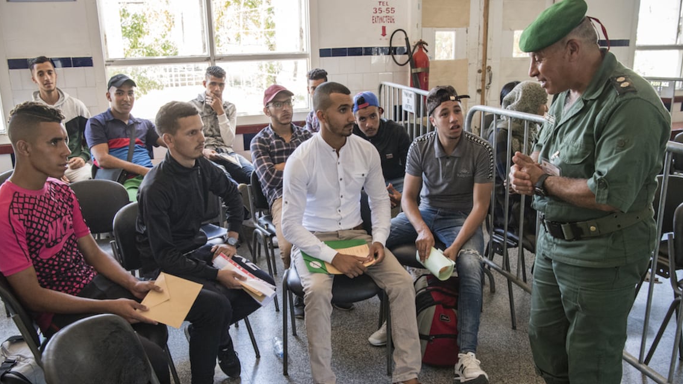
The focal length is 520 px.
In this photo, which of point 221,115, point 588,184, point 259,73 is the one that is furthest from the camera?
point 259,73

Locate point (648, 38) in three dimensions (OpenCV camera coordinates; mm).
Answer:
(4569, -2277, 7638)

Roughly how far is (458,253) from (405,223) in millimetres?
395

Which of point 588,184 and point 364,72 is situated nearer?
point 588,184

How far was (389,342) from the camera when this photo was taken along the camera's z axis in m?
2.51

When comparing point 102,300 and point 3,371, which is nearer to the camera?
point 3,371

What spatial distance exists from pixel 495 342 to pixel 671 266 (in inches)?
36.9

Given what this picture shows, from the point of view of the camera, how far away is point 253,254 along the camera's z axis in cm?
391

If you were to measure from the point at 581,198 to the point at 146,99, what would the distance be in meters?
4.70

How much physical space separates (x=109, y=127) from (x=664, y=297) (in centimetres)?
406

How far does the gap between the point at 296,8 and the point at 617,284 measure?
15.6ft

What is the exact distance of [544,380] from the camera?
7.19ft

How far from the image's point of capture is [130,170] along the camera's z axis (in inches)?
154

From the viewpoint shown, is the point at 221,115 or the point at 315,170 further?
the point at 221,115

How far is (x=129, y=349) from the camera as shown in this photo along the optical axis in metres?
1.60

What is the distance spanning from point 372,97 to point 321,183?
4.34 ft

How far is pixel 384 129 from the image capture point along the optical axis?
12.0 ft

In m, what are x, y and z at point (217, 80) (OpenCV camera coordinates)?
(-1.14, -1.02, 4.76)

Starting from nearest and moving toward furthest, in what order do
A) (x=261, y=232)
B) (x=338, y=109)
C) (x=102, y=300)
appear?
(x=102, y=300), (x=338, y=109), (x=261, y=232)

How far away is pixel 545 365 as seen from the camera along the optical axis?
2.03m

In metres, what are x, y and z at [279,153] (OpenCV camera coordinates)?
(-0.44, -0.27, 3.64)

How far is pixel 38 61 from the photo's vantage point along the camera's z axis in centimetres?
435

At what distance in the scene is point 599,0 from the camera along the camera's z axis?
698 centimetres
